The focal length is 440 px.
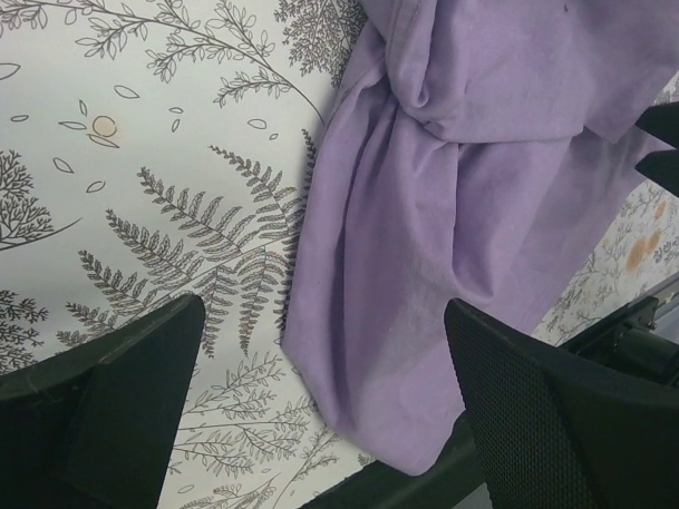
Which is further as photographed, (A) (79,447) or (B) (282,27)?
(B) (282,27)

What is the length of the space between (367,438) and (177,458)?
0.112 m

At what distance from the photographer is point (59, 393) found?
0.230 feet

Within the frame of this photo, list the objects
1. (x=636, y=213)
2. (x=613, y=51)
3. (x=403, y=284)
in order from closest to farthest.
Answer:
1. (x=403, y=284)
2. (x=613, y=51)
3. (x=636, y=213)

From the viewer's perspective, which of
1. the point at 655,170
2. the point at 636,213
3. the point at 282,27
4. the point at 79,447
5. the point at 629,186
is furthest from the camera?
the point at 636,213

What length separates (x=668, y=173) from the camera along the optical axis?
255 mm

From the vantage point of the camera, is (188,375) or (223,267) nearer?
(188,375)

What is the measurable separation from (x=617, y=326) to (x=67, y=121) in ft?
1.861

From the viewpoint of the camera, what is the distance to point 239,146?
179 mm

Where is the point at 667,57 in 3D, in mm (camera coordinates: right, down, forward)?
(170, -102, 230)

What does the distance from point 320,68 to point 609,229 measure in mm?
358

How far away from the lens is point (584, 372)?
0.275 feet

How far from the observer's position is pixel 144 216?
0.541 feet

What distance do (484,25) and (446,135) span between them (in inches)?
1.87

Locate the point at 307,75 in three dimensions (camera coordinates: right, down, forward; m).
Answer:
(-0.014, -0.077, 0.186)

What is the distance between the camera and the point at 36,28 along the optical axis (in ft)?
0.420

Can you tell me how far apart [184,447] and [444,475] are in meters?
0.259

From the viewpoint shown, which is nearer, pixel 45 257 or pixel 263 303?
pixel 45 257

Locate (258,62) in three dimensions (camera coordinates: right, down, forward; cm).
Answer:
(-3.2, -7.6, 17.2)

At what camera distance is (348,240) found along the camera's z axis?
22.1cm

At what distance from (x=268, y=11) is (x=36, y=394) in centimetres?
15.6

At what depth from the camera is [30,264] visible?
14.7 centimetres

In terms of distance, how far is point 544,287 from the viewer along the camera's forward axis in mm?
372
